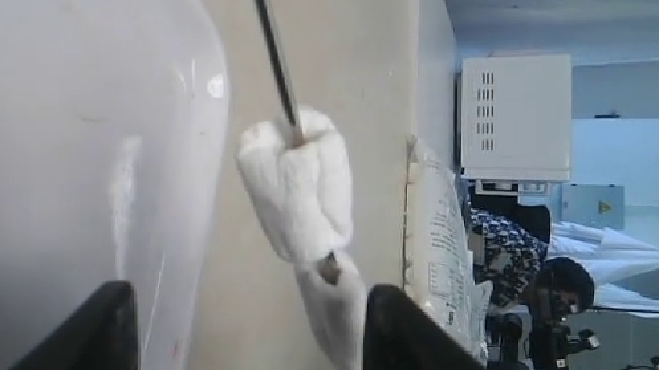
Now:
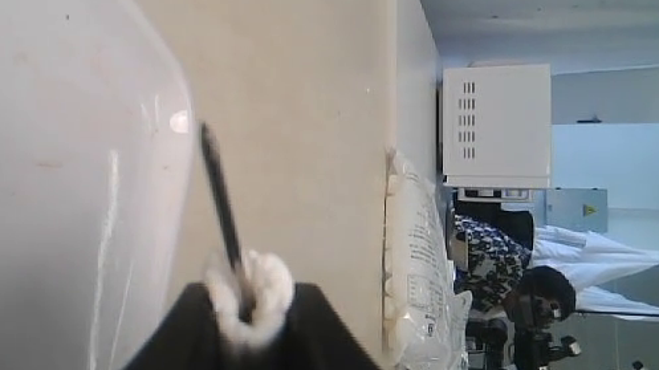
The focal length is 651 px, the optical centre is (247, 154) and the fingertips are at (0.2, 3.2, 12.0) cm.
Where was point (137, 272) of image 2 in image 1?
[174, 243]
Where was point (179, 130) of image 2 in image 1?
[216, 95]
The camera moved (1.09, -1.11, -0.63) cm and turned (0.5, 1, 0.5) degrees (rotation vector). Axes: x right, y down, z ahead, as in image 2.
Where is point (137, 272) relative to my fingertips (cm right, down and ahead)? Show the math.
In image 1: (174, 243)
Lens distortion: small
Corrected for the turn = (174, 243) rotated by (-0.5, -1, -0.5) degrees = (163, 250)
Shift in x = 163 − 137 = 26 px
Pixels from centre = 163 − 247 = -84 px
Depth = (focal length × move right − pixels from centre × move ahead) ÷ shift = (651 × 1.09 − (-84) × (-0.63)) ÷ 26 = (709.59 − 52.92) ÷ 26 = 656.67 ÷ 26 = 25.3 cm
Right of the camera = (x − centre x) × depth ÷ focal length = (137 − 247) × 25.3 ÷ 651 = -4.3 cm
Down from the camera = (y − centre y) × depth ÷ focal length = (272 − 154) × 25.3 ÷ 651 = 4.6 cm
From the fingertips = (right, down, depth) − fingertips = (-4.3, 4.6, 25.3) − (0.2, 3.2, 12.0) = (-4.5, 1.4, 13.3) cm
Between the fingers? no
